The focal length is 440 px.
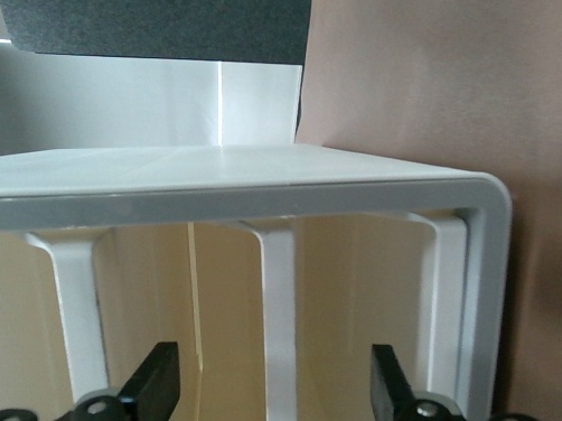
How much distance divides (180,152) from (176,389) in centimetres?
20.5

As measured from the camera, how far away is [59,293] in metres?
0.145

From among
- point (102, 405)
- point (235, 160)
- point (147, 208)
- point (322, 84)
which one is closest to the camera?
point (102, 405)

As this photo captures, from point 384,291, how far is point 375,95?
0.165 m

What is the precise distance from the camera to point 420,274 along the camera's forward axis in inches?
7.06

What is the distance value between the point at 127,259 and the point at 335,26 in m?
0.334

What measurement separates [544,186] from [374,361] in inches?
3.44

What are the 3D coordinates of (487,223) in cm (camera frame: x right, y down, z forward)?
(7.7, 0.5, 15.8)

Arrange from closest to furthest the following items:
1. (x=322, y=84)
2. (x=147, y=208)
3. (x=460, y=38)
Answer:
(x=147, y=208) < (x=460, y=38) < (x=322, y=84)

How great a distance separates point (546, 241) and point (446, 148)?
0.268ft

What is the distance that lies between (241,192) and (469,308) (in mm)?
100

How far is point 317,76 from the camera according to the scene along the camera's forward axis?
19.88 inches

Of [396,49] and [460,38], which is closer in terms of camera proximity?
[460,38]

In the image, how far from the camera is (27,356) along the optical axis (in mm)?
230

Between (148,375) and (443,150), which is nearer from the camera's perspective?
(148,375)

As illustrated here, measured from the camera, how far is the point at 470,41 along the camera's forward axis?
0.648ft

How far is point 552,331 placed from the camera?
148mm

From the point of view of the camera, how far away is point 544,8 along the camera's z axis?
151 mm

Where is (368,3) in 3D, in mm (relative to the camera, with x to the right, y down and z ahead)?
(68, -161, 334)

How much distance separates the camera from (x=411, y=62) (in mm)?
259

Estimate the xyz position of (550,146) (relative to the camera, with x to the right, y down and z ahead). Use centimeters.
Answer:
(9.6, -2.3, 14.9)

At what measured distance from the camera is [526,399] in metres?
0.161

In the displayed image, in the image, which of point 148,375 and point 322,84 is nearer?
point 148,375
